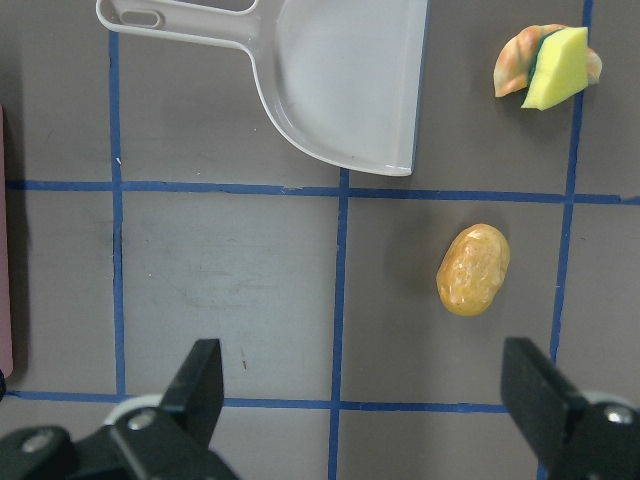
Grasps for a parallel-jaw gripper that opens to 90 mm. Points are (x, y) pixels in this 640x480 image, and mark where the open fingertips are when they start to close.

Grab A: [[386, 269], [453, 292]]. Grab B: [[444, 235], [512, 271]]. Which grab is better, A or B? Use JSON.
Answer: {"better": "B", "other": "finger_hits_object"}

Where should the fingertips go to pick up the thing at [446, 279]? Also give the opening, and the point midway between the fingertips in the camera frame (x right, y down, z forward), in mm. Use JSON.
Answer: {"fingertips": [[426, 258], [506, 293]], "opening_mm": 90, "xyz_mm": [140, 38, 473]}

